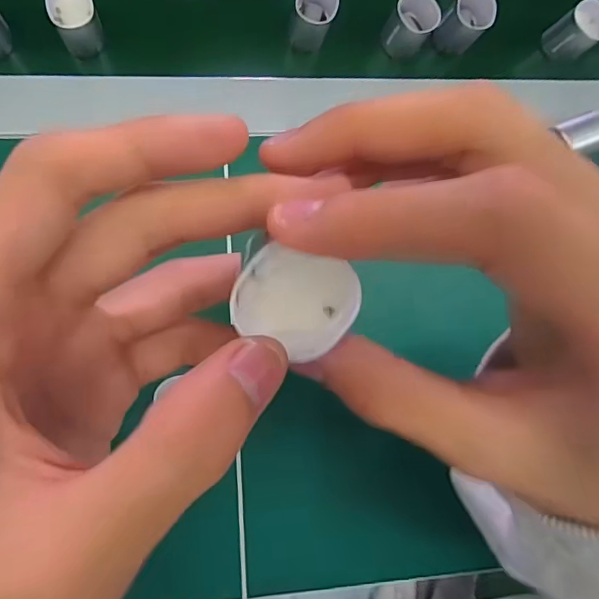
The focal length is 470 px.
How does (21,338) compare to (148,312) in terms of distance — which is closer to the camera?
(21,338)

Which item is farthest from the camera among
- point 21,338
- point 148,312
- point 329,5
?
point 329,5

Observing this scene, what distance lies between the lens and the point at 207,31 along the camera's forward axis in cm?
70.7

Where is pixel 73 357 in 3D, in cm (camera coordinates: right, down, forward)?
(-5.9, 1.4, 11.9)

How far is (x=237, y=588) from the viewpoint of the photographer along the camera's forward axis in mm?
307

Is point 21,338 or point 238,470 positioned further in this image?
point 238,470

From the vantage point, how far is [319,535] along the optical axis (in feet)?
1.051

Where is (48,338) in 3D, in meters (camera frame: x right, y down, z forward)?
(-0.057, 0.009, 0.103)

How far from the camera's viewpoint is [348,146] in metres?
0.109

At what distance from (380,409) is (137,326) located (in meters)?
0.069

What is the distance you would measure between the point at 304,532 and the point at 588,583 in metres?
0.177

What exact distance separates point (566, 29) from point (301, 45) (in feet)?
0.635

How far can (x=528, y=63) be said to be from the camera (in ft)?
1.271

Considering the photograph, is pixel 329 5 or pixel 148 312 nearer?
pixel 148 312

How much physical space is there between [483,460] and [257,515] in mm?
225

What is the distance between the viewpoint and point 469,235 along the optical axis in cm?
8.4

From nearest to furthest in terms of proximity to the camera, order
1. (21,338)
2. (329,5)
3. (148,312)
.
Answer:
(21,338) < (148,312) < (329,5)

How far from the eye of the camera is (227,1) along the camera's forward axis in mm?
691

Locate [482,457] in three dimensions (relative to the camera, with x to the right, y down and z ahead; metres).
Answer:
(0.043, 0.037, 0.124)

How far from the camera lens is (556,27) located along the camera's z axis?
0.351m

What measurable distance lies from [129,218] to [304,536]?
0.274m

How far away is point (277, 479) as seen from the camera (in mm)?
316

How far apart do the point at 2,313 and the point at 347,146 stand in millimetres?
82
